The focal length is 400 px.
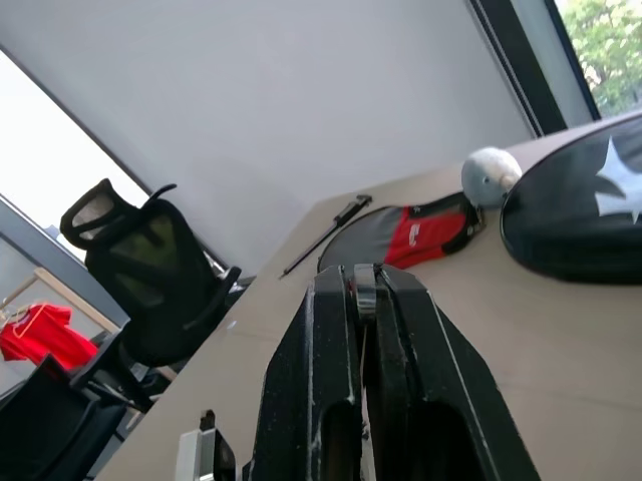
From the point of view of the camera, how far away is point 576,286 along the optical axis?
34.8 centimetres

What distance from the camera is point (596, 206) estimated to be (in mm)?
355

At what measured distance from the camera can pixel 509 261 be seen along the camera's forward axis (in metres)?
0.42

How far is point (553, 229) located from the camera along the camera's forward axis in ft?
1.23

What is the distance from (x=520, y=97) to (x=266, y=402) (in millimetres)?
808

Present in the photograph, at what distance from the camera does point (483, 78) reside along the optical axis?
0.75m

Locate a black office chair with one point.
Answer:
[140,272]

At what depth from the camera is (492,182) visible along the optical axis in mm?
464

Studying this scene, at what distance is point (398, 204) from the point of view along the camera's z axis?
0.68 m

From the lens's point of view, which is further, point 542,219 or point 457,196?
point 457,196

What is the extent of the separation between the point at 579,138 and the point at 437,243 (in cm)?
19.7

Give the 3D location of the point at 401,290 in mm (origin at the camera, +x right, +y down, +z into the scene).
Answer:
(17, 10, 79)

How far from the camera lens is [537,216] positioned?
1.316ft

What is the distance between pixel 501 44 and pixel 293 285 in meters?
0.55

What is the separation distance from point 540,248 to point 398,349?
37.1 cm

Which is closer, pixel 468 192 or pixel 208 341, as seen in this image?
pixel 468 192

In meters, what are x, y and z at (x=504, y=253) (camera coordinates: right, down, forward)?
(0.207, 0.014, 0.436)

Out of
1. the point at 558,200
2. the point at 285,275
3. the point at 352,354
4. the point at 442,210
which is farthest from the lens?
the point at 285,275
